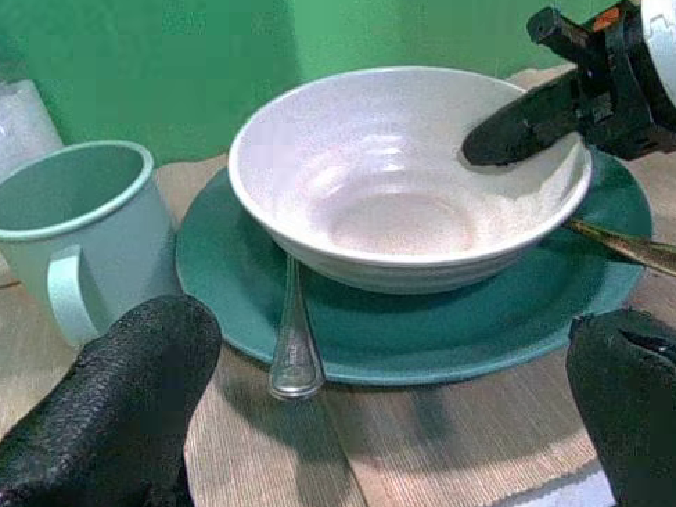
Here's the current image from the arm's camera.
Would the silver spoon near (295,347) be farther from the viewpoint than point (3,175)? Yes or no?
no
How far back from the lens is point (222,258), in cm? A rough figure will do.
approximately 28 cm
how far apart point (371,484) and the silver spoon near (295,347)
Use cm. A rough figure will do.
approximately 6 cm
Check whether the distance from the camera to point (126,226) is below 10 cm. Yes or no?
no
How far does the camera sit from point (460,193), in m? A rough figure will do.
approximately 0.30 m
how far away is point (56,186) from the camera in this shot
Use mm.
approximately 290 mm
